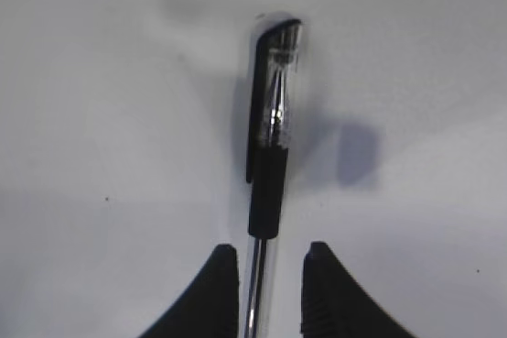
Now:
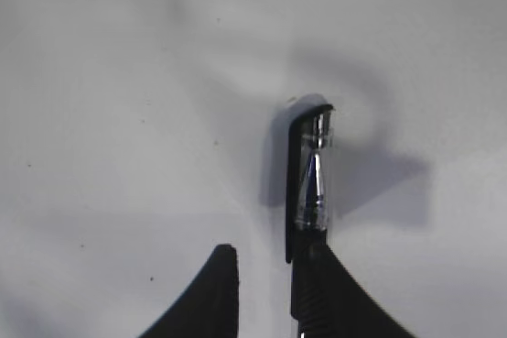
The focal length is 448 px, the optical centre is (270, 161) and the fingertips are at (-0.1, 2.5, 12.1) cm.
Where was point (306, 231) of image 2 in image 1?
[268, 148]
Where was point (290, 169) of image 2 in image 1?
[255, 87]
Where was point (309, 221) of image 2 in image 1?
[272, 137]
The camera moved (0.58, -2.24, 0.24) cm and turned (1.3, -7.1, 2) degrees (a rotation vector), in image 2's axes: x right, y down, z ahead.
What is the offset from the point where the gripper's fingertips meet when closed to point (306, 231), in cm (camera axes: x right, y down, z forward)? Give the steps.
In image 1: (268, 148)
Lens distortion: small
Without the rotation = (268, 148) rotated by (-1.3, 7.1, -2) degrees = (323, 157)
Disparity in y = 157 − 231 = -74 px
Pixels from centre = 157 − 161 = -4 px
Depth = (focal length × move down − pixels from centre × move ahead) / disparity = (448 × (-2.24) − (-4) × 0.24) / (-74) = (-1003.52 − (-0.96)) / (-74) = -1002.56 / (-74) = 13.5 cm
Right of the camera = (x − centre x) × depth / focal length = (306 − 270) × 13.5 / 448 = 1.1 cm
Down from the camera = (y − centre y) × depth / focal length = (231 − 161) × 13.5 / 448 = 2.1 cm
Offset = (right, down, depth) − fingertips = (1.1, 2.1, 13.5) − (-0.1, 2.5, 12.1) = (1.2, -0.4, 1.4) cm
If I closed now, would that point be between the fingertips? maybe
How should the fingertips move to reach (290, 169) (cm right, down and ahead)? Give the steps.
In image 1: (255, 87)
Lens distortion: small
Without the rotation = (255, 87) rotated by (-1.3, 7.1, -2) degrees = (308, 97)
Disparity in y = 97 − 169 = -72 px
Pixels from centre = 97 − 161 = -64 px
Depth = (focal length × move down − pixels from centre × move ahead) / disparity = (448 × (-2.24) − (-64) × 0.24) / (-72) = (-1003.52 − (-15.36)) / (-72) = -988.16 / (-72) = 13.7 cm
Right of the camera = (x − centre x) × depth / focal length = (290 − 270) × 13.7 / 448 = 0.6 cm
Down from the camera = (y − centre y) × depth / focal length = (169 − 161) × 13.7 / 448 = 0.2 cm
Offset = (right, down, depth) − fingertips = (0.6, 0.2, 13.7) − (-0.1, 2.5, 12.1) = (0.7, -2.3, 1.6) cm
If I closed now, would that point be between the fingertips? no
